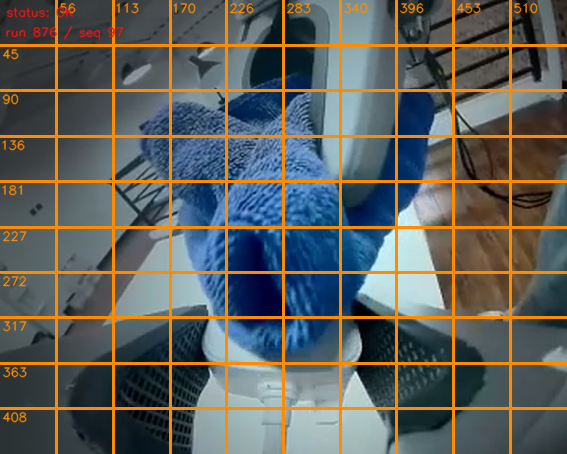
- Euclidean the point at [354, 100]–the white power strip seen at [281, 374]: 10.1 centimetres
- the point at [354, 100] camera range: 8.8 centimetres
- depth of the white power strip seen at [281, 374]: 6.7 centimetres
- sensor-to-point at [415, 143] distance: 11.9 centimetres
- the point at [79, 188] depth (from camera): 298.7 centimetres
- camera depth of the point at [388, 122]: 9.7 centimetres
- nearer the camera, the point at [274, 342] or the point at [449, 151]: the point at [274, 342]
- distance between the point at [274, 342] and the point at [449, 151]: 178.6 centimetres
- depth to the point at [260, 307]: 8.8 centimetres
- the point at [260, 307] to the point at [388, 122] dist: 9.3 centimetres
